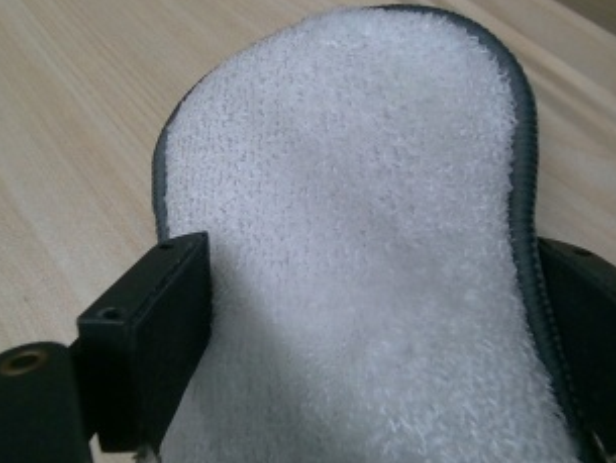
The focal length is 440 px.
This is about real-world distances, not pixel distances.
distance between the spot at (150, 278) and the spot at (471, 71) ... 8.1 centimeters
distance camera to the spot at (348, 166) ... 9.8 centimeters
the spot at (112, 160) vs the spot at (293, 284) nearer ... the spot at (293, 284)
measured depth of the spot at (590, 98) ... 12.0 centimeters
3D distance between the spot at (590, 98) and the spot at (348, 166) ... 7.8 centimeters
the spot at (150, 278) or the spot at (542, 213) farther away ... the spot at (542, 213)
